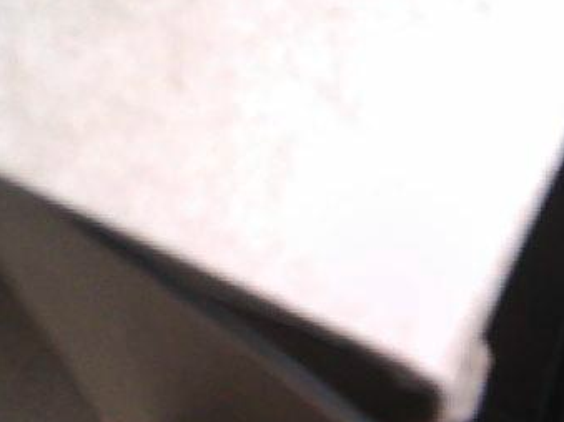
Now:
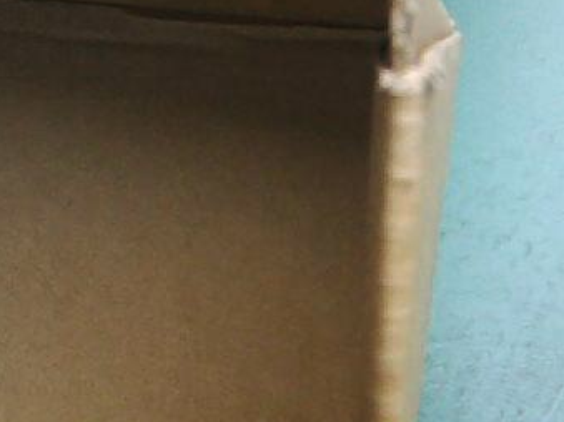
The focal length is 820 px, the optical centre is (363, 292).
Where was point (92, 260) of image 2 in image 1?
out of view
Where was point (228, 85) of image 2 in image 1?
out of view
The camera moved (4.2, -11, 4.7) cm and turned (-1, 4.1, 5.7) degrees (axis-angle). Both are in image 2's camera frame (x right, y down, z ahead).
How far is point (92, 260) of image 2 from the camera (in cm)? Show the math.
Same point in image 1: out of view, so can't triangulate
Depth by eye ≈ 18.6 cm
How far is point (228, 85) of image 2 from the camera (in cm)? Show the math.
Same point in image 1: out of view, so can't triangulate
Depth by eye ≈ 17.9 cm
